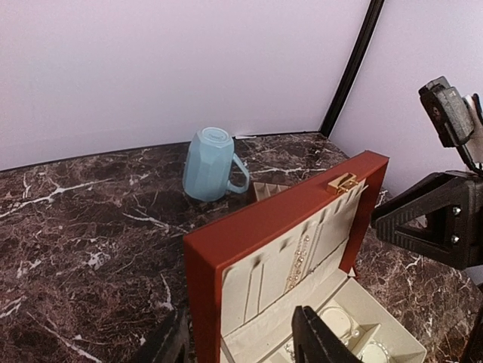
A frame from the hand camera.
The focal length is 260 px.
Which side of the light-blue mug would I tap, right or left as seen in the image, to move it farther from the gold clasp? right
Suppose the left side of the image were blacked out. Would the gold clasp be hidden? no
